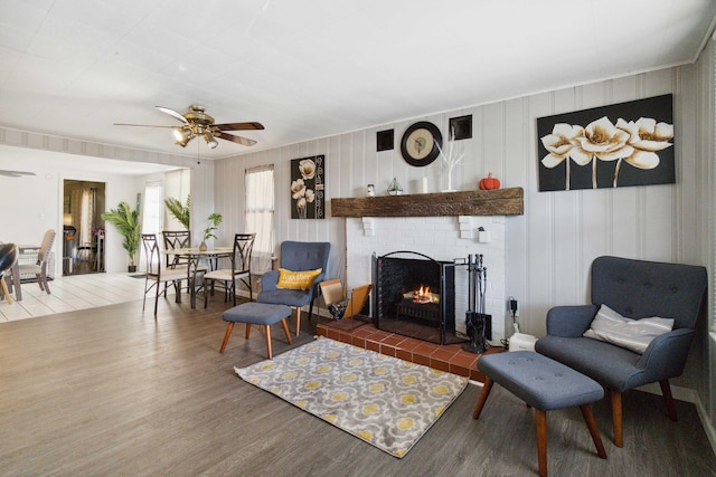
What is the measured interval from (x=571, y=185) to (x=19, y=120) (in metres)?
5.67

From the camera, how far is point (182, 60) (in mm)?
2369

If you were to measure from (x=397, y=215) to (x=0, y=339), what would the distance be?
14.4ft

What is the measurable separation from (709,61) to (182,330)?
5.03m

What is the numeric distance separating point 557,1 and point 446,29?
57 centimetres

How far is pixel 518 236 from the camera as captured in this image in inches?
121

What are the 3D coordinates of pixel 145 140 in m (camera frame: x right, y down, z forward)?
(-2.95, -1.37, 4.66)

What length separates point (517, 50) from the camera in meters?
2.26

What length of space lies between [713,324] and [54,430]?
397cm

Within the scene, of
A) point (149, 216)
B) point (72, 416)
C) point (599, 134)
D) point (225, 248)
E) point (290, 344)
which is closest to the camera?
point (72, 416)

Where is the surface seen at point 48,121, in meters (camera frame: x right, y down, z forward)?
(-3.47, -1.32, 3.75)

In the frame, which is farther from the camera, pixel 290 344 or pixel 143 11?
pixel 290 344

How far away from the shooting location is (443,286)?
3.08 m

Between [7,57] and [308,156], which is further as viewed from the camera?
[308,156]

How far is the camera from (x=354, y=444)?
1.90 meters

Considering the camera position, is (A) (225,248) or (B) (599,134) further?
(A) (225,248)

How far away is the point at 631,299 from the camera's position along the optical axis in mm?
2408

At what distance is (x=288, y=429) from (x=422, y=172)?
8.89 feet

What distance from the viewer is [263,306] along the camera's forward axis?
331 cm

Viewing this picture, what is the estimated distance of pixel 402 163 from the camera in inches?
149

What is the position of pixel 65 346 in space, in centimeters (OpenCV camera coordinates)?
(-291, 108, 334)

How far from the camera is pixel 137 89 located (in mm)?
2869

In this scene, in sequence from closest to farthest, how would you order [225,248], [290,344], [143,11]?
[143,11] → [290,344] → [225,248]
